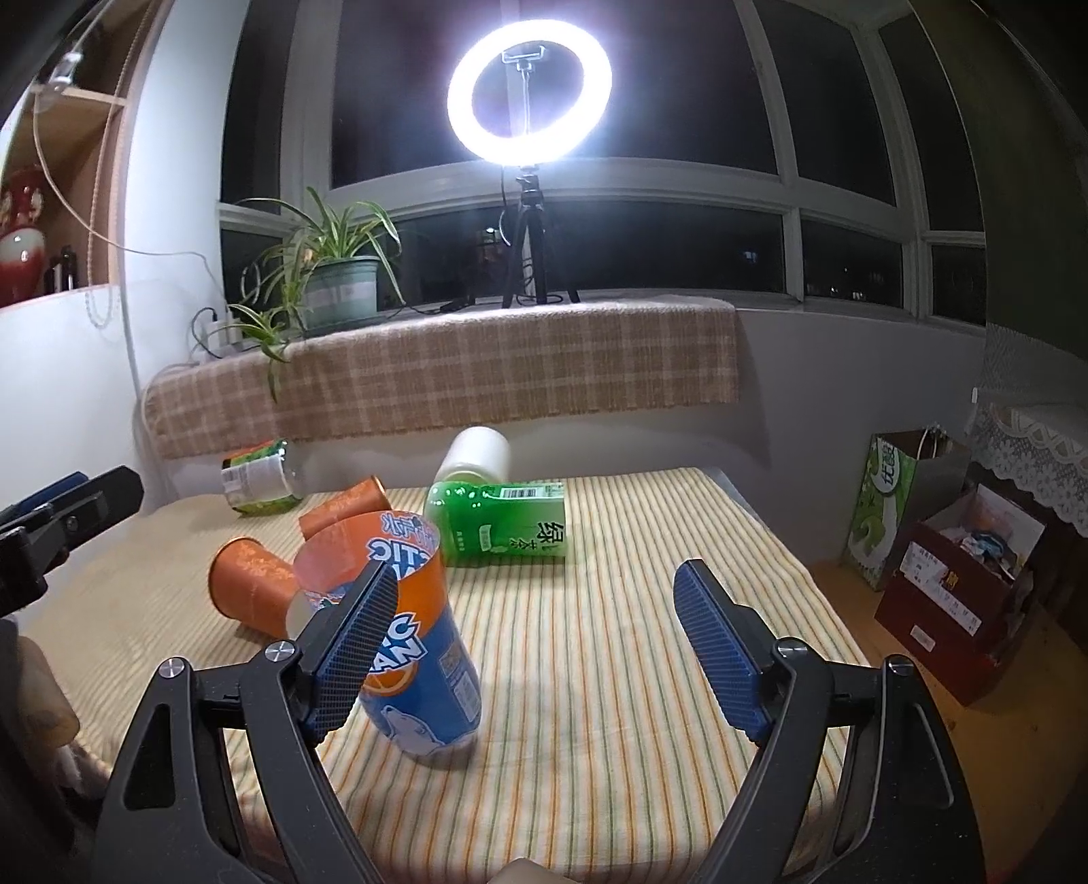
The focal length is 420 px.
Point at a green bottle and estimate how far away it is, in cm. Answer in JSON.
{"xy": [477, 520], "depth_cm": 33.3}
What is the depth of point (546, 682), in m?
0.229
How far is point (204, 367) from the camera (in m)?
0.493
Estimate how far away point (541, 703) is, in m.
0.214
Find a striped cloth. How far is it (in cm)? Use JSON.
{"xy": [493, 366], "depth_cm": 48.8}
